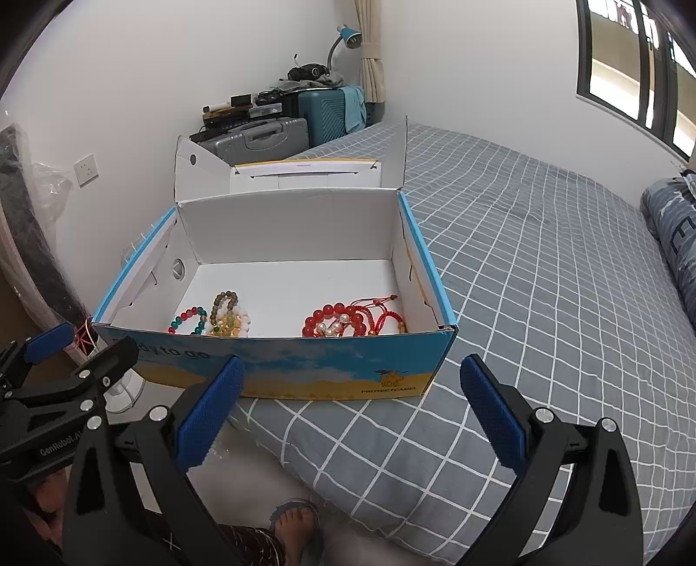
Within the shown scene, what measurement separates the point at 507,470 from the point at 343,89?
1376 mm

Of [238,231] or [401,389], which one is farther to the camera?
[238,231]

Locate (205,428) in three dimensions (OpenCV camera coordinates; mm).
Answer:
(-49, 47, 68)

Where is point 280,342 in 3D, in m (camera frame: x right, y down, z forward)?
(-0.051, 0.040, 0.176)

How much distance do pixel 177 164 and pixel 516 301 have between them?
56.6cm

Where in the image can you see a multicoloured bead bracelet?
(188,320)

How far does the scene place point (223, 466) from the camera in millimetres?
608

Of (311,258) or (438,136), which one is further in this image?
(438,136)

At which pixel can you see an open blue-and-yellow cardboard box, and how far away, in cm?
(331, 370), 20.8 cm

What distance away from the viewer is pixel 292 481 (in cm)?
59.9

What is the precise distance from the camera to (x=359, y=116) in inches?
44.77

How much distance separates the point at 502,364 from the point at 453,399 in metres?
0.082

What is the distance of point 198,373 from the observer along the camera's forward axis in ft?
0.709

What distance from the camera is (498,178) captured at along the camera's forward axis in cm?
81.0

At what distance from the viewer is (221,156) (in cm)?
73.1

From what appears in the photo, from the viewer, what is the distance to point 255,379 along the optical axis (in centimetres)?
21.9

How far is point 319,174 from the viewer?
1.802ft

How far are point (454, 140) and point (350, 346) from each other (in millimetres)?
1150

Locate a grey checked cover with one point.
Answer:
[544,283]
